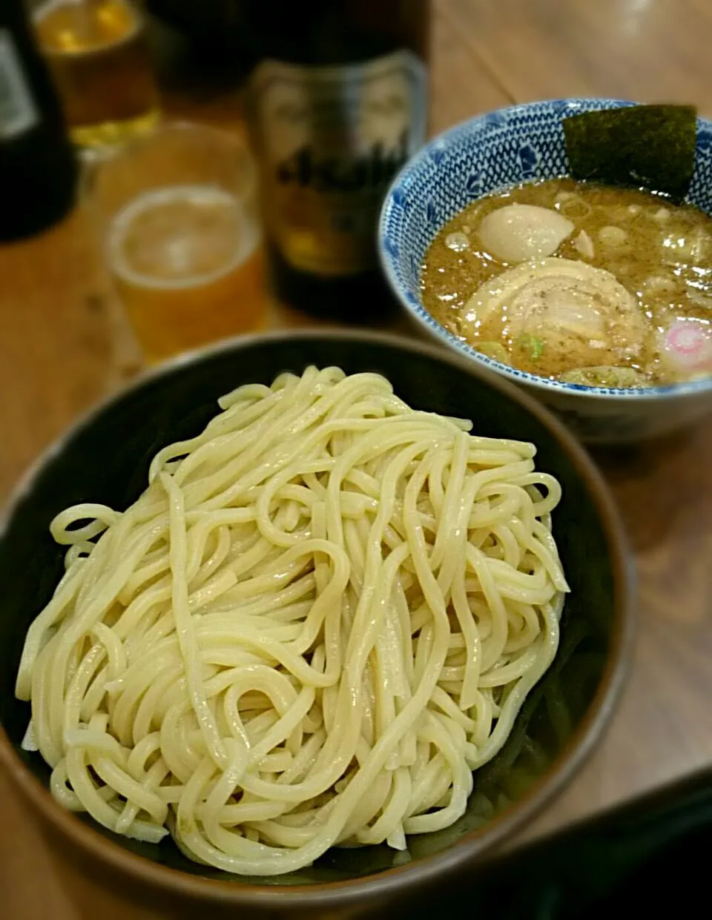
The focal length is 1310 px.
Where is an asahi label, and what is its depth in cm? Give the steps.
Pixel: (334, 153)
Edges: (302, 270), (358, 65)
Size in pixels = sqrt((358 - 302)^2 + (270 - 65)^2) = 213 px
Physical size: about 8.5 cm
Depth = focal length * physical size / size in pixels = 1310 * 8.5 / 213 = 52.3 cm
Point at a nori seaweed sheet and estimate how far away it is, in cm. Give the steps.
Pixel: (635, 147)
Edges: (566, 141), (695, 151)
Size in pixels = sqrt((695 - 566)^2 + (151 - 141)^2) = 129 px
Physical size: about 4.7 cm
Depth = focal length * physical size / size in pixels = 1310 * 4.7 / 129 = 47.7 cm
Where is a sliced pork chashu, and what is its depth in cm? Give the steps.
Pixel: (558, 316)
Edges: (466, 305), (644, 327)
Size in pixels = sqrt((644 - 466)^2 + (327 - 305)^2) = 179 px
Physical size: about 6.2 cm
Depth = focal length * physical size / size in pixels = 1310 * 6.2 / 179 = 45.4 cm
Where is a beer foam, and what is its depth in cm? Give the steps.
Pixel: (162, 202)
Edges: (107, 247), (254, 222)
Size in pixels = sqrt((254 - 107)^2 + (247 - 222)^2) = 149 px
Physical size: about 6.6 cm
Depth = focal length * physical size / size in pixels = 1310 * 6.6 / 149 = 58.0 cm
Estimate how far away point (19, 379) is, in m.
0.556
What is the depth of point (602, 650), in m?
0.341
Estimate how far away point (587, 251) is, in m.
0.473
